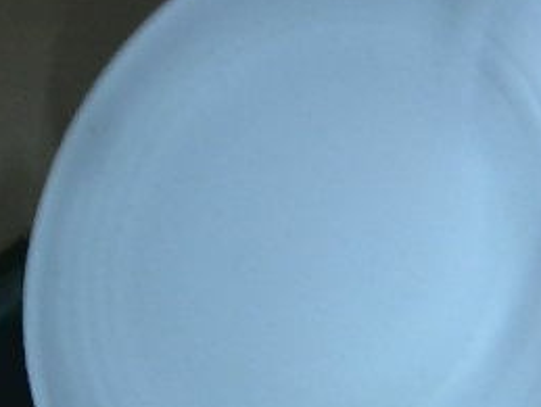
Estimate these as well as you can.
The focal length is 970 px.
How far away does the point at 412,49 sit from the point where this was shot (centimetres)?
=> The depth is 27.8 cm.
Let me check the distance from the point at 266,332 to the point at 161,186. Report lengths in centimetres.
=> Close to 6.1 cm.
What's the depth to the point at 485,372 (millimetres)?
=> I'd say 322 mm.
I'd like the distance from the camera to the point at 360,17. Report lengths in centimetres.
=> Maybe 26.5 cm.
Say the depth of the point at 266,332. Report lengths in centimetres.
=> That's 29.6 cm.
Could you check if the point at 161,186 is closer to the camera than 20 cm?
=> no
